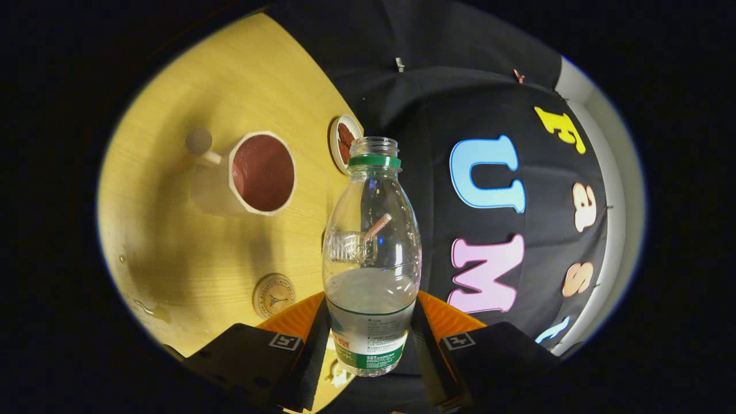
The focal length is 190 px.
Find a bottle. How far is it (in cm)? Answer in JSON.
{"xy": [371, 259], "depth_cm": 9.5}
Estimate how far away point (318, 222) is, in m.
0.358
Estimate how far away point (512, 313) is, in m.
0.479
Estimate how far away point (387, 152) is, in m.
0.101
